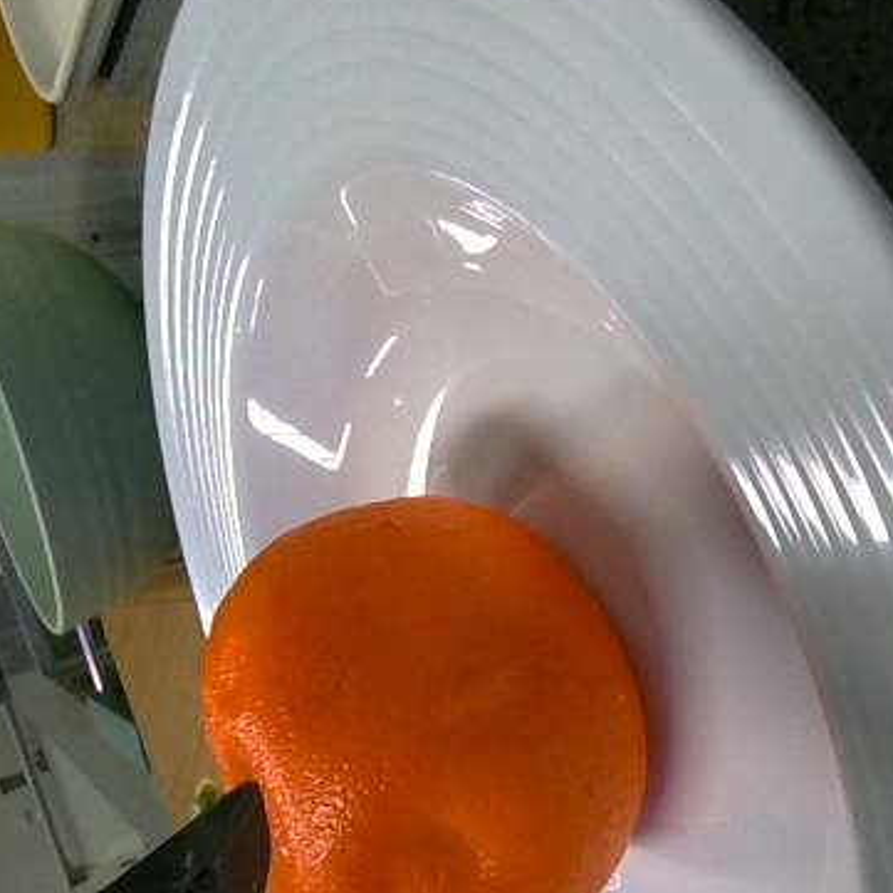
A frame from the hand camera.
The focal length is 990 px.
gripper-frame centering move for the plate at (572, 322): 0.8 centimetres left, 3.5 centimetres up
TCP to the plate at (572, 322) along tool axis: 5.4 centimetres
